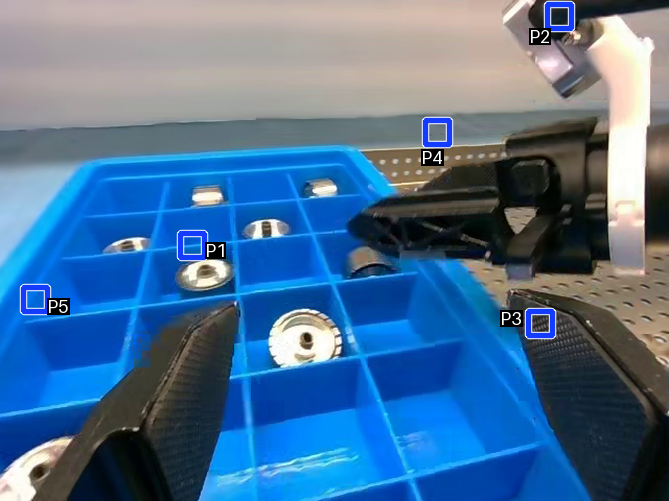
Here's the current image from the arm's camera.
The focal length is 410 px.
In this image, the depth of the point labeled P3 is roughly 90 mm.
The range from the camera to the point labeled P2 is 139 mm.
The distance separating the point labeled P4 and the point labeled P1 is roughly 491 mm.
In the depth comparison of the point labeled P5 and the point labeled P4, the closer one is the point labeled P5.
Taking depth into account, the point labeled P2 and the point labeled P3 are 112 mm apart.
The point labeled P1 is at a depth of 250 mm.
